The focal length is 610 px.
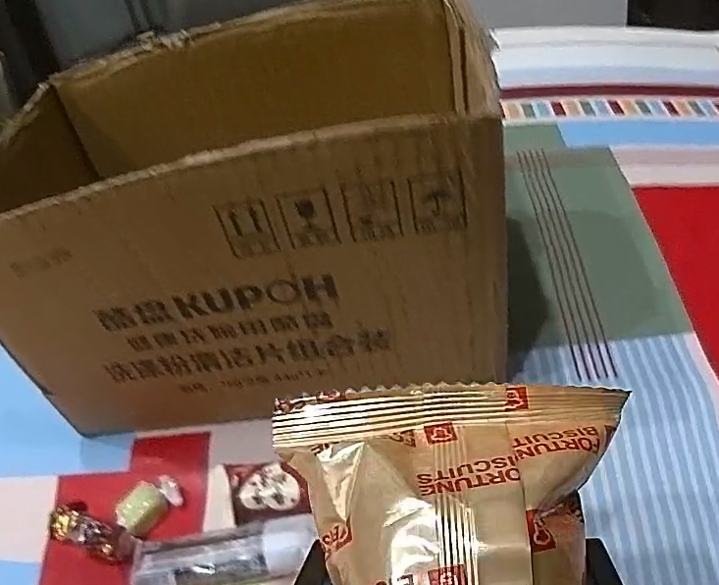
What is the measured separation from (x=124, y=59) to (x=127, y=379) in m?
0.17

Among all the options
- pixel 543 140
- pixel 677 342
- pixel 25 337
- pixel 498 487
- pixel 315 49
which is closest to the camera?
pixel 498 487

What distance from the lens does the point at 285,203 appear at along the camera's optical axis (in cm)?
19.3

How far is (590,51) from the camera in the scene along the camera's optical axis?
54.3cm

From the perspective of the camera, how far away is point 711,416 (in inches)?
9.51

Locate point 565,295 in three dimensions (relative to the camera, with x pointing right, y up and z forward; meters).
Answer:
(0.110, 0.000, 0.313)

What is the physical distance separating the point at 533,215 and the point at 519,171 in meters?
0.05

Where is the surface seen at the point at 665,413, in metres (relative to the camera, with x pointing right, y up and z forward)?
(0.140, -0.053, 0.248)

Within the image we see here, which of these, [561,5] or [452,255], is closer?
[452,255]

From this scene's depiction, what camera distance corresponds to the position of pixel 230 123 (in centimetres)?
32.9

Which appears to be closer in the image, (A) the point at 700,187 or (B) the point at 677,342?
(B) the point at 677,342

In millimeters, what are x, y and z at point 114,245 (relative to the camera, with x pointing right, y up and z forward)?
(-89, 19, 206)

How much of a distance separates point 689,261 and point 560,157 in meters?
0.13

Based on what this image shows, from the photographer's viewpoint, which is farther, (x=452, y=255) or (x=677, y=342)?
(x=677, y=342)

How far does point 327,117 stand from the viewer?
0.33 metres

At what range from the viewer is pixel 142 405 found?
11.10 inches

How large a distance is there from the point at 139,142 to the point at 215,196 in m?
0.18

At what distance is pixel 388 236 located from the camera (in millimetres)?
203

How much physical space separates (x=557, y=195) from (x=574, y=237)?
4.4cm

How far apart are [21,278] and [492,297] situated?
188 millimetres

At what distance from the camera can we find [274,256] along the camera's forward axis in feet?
0.69

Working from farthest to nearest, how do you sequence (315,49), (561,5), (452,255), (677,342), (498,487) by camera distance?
1. (561,5)
2. (315,49)
3. (677,342)
4. (452,255)
5. (498,487)

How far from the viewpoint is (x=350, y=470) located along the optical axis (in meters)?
0.10
